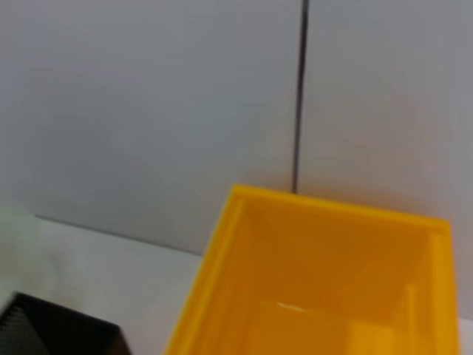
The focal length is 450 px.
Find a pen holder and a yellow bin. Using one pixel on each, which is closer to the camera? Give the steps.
Pen holder: at (45, 328), depth ≈ 27.5 cm
Yellow bin: at (317, 288), depth ≈ 34.6 cm
Compare the depths: 27.5 < 34.6
Closer to the camera: pen holder
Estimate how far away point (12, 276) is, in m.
0.394
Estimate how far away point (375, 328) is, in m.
0.352
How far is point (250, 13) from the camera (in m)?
0.244
